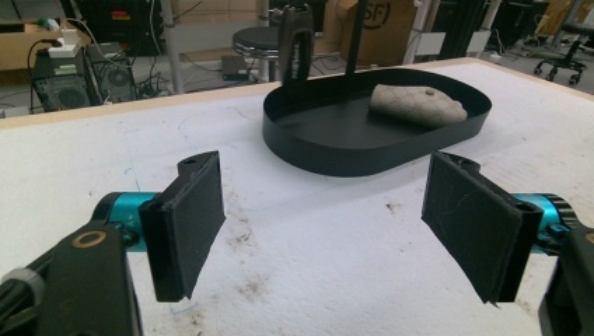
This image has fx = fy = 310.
Does the pouch come before or after the image centre in a left-to-right scan? Format: JSON
Answer:
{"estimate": "after"}
To move the pouch closer to the middle of the picture, which way would it have to go, left or right? Format: JSON
Answer:
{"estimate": "left"}
